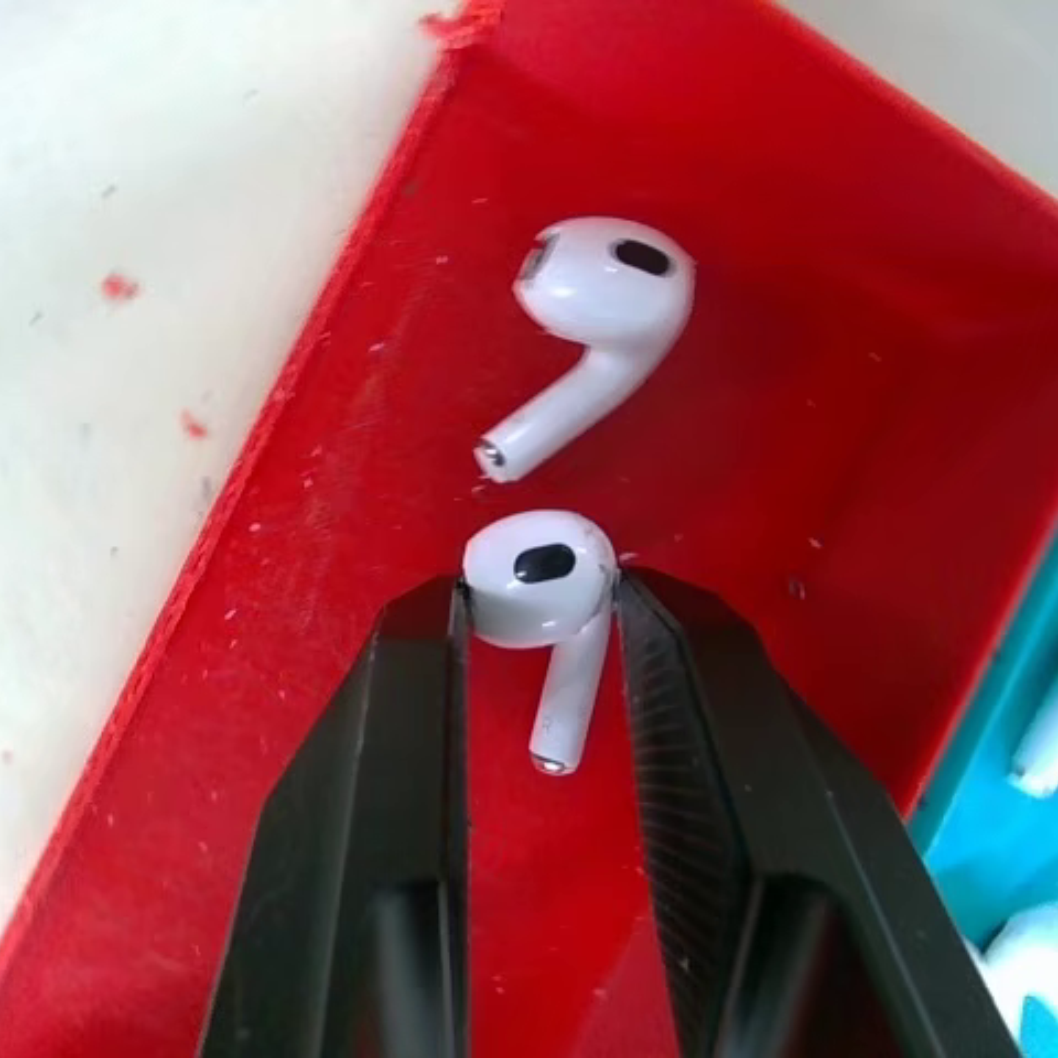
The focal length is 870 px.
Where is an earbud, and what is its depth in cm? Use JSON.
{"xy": [607, 285], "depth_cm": 9.9}
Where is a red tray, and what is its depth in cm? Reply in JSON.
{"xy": [862, 439], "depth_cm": 11.3}
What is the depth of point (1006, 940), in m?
0.114
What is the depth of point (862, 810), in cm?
6.4
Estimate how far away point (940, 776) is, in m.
0.110
